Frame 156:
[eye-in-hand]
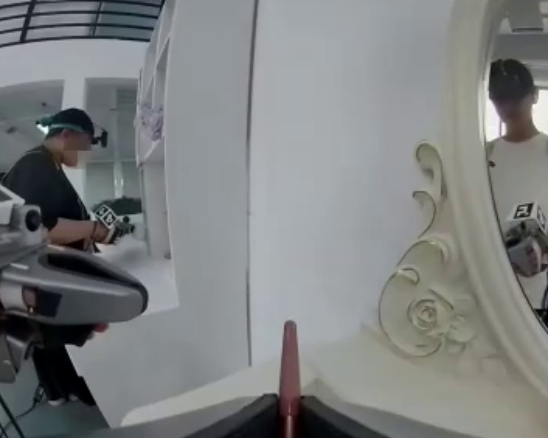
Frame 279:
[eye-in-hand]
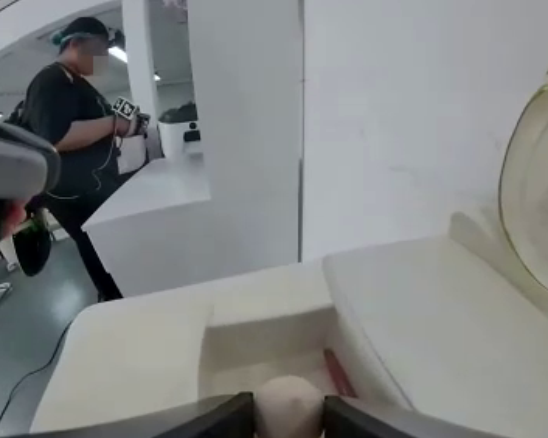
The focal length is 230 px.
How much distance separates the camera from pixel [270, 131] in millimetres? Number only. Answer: 599
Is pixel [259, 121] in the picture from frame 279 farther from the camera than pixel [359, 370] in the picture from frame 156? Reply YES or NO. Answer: YES
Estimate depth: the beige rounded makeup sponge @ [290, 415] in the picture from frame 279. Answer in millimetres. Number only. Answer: 80
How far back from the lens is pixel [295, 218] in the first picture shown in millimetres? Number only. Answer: 581
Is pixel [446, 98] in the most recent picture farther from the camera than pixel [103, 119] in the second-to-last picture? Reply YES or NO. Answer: NO
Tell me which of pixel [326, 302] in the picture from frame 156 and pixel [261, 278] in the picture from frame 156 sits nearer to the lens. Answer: pixel [326, 302] in the picture from frame 156
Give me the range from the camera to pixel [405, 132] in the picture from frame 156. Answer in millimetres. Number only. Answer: 346
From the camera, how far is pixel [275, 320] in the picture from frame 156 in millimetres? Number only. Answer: 672
